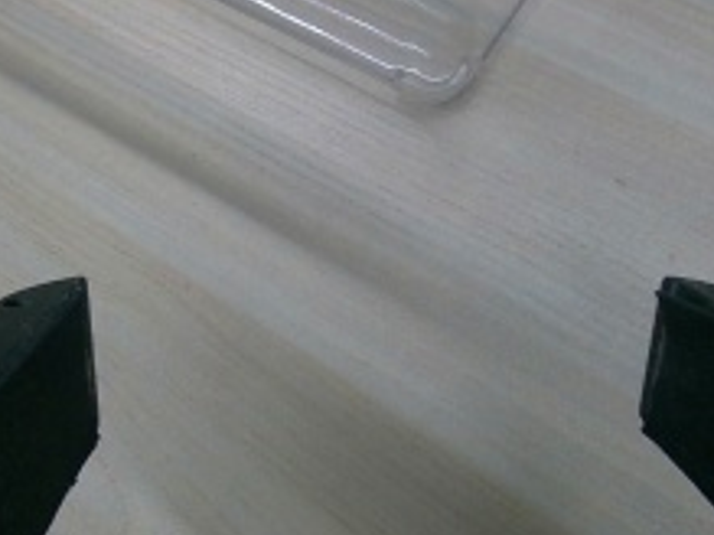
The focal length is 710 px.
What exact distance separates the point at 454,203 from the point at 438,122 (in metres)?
0.019

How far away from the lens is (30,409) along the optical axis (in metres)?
0.076

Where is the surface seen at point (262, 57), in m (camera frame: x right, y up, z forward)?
(-0.022, 0.049, 0.163)

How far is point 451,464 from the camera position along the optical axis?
13.2cm

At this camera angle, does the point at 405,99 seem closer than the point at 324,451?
No

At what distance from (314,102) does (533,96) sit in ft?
0.154

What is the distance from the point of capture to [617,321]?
0.138 metres

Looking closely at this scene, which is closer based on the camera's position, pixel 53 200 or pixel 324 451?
pixel 324 451

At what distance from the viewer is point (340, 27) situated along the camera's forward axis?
16.3cm

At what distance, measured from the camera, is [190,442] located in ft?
0.450

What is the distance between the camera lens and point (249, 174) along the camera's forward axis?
0.505ft

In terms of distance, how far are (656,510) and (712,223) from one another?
0.182 ft

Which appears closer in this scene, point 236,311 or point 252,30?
point 236,311

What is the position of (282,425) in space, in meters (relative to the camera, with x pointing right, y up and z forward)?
(-0.015, -0.031, 0.137)

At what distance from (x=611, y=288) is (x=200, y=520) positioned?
0.296ft

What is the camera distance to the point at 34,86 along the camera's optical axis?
167 millimetres

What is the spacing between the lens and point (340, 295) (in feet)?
0.472

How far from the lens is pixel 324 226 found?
0.488ft

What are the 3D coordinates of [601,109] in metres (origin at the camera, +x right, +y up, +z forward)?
(0.051, 0.033, 0.151)

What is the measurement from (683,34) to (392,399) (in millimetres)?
99

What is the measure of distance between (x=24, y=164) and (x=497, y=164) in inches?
4.21
